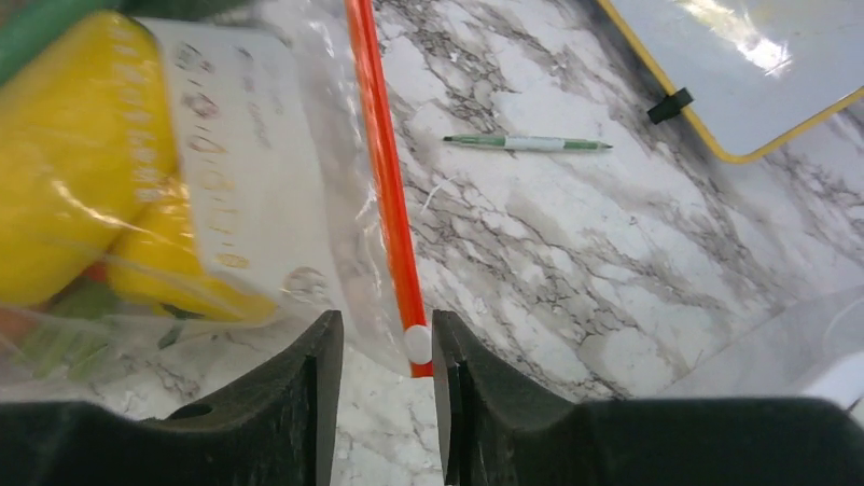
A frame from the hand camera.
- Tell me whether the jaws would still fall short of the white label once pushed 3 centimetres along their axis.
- yes
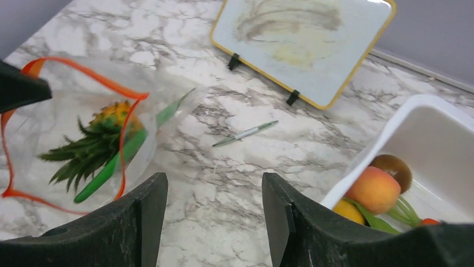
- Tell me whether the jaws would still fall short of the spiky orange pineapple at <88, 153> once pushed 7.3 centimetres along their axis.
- yes
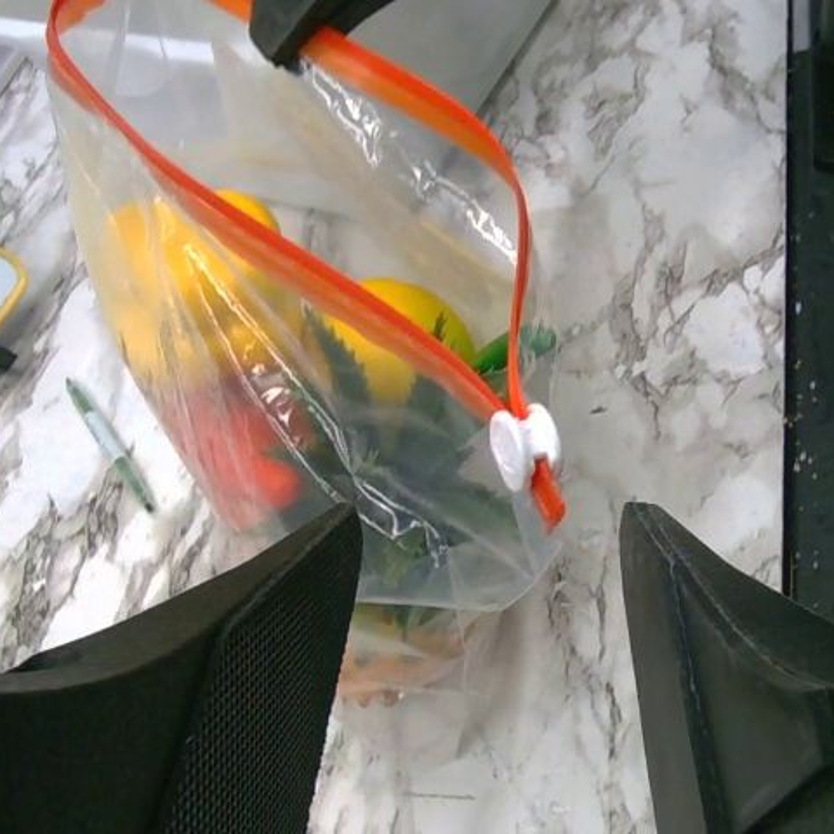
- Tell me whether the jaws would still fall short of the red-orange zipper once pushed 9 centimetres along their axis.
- yes
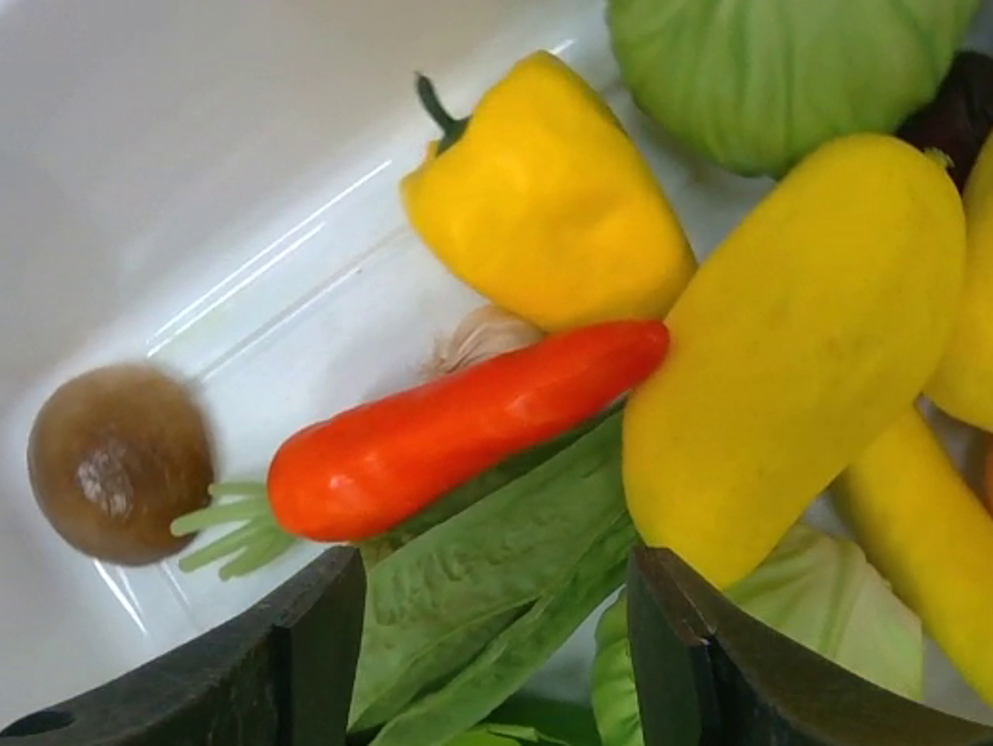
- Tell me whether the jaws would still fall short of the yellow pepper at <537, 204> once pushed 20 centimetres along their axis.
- no
